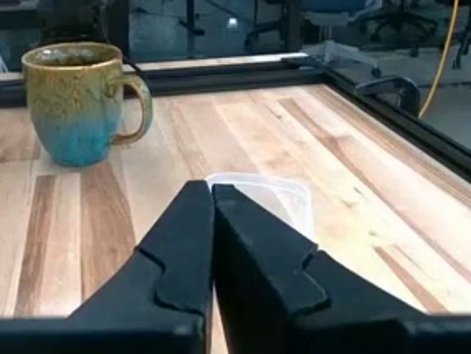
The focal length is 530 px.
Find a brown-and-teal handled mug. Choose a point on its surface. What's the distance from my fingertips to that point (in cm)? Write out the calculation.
Where the fingertips would meet: at (217, 203), depth ~ 10.9 cm
Brown-and-teal handled mug: at (78, 78), depth ~ 50.3 cm
Ahead = object depth - fingertip depth = 50.3 - 10.9 = 39.4 cm
Right of the fingertips ~ -9.3 cm
Down from the fingertips ~ -5.0 cm
Total distance = sqrt(ahead**2 + right**2 + down**2) = sqrt(39.4**2 + (-9.3)**2 + (-5.0)**2) = 40.8 cm
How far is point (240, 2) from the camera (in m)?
3.769
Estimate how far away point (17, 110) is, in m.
0.741
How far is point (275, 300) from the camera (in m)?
0.063
